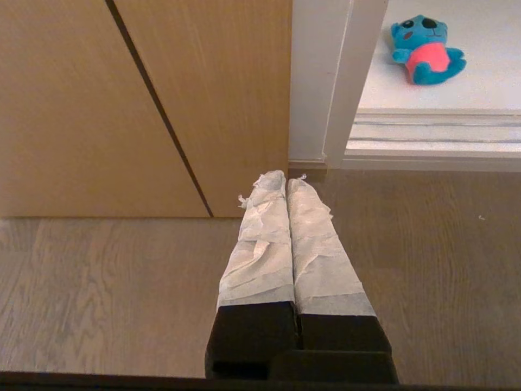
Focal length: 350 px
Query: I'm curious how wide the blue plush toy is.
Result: approximately 106 millimetres
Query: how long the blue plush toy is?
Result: approximately 152 millimetres
